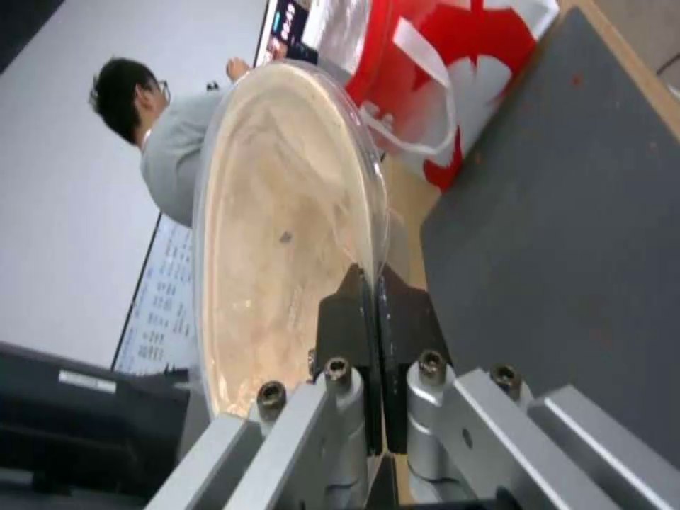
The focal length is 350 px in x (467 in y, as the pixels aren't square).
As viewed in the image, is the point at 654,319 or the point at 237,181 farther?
the point at 654,319

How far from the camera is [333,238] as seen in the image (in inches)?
6.58

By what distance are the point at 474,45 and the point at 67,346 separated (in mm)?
2755

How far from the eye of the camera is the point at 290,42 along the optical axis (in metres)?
1.584

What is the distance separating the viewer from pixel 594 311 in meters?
0.373

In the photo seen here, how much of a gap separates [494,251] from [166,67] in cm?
385.9

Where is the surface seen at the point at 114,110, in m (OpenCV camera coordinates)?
(-0.787, -0.386, 1.192)

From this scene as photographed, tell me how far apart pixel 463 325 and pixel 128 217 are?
9.498 ft

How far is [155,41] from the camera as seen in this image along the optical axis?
3.565 meters

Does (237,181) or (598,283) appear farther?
(598,283)

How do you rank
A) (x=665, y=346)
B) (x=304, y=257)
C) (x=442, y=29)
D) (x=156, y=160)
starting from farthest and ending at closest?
(x=156, y=160) → (x=442, y=29) → (x=665, y=346) → (x=304, y=257)

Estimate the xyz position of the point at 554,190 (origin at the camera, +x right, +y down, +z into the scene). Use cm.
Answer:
(28.8, -6.7, 45.5)

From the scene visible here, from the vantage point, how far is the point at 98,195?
2712mm

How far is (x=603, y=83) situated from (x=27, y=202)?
3338 mm

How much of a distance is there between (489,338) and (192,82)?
3.718m

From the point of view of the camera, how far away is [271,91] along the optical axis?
0.517ft

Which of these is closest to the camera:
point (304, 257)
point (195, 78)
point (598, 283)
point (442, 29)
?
point (304, 257)

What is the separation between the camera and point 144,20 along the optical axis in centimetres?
360.6

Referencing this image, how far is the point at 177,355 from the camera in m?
2.401

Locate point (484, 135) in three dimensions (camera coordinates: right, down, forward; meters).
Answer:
(0.265, -0.166, 0.620)

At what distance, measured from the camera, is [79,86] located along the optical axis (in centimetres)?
303.7

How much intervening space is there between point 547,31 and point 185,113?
98.3cm

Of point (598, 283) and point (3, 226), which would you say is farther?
point (3, 226)
